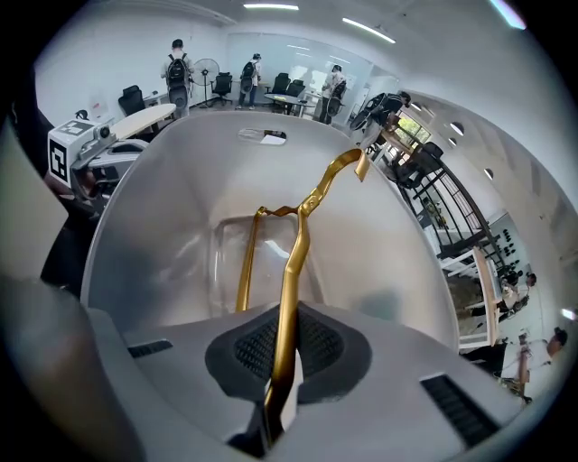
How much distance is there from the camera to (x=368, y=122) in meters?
2.015

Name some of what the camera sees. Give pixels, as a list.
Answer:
- container [172,208]
- gold hanger [292,261]

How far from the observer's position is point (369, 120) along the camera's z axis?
76.36 inches

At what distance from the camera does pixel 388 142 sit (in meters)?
1.912

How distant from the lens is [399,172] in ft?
6.395
